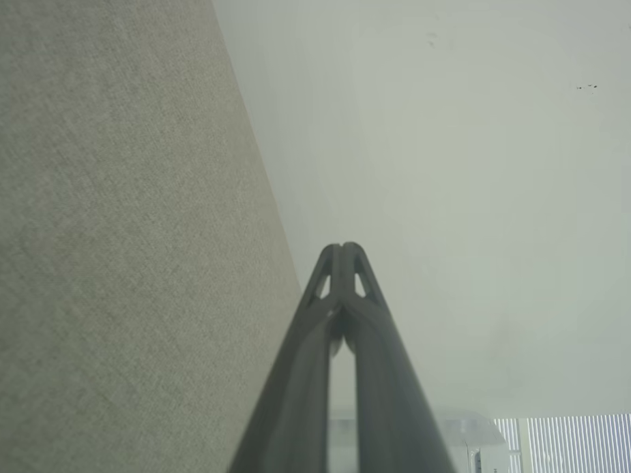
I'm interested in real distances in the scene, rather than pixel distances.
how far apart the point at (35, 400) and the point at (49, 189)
~86mm

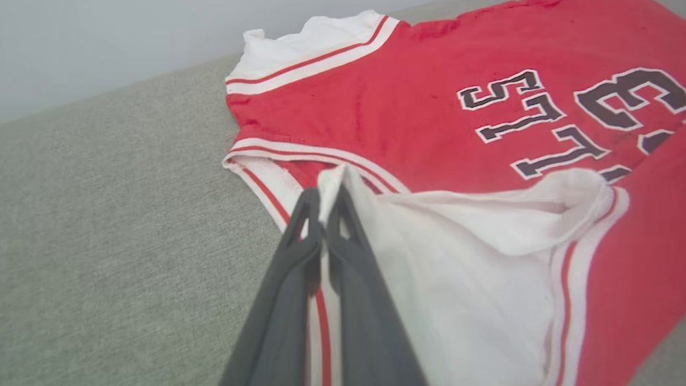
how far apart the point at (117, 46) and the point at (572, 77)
~506mm

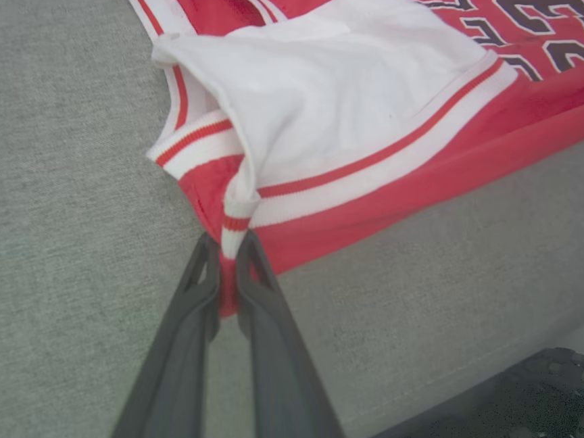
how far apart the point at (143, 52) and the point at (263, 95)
~87mm

